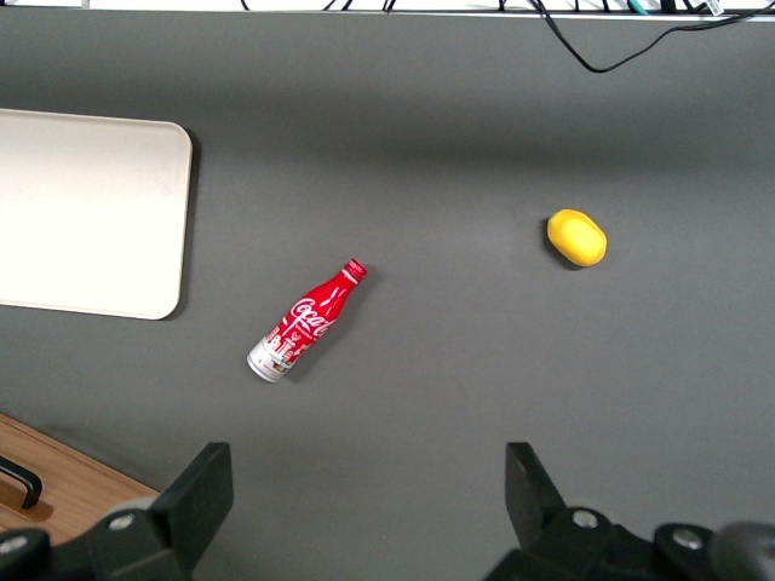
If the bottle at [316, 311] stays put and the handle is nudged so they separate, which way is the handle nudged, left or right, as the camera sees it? Left
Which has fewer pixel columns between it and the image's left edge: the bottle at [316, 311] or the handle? The handle
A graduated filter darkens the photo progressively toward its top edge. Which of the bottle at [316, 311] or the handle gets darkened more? The bottle
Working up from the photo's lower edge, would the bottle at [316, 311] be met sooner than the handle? No
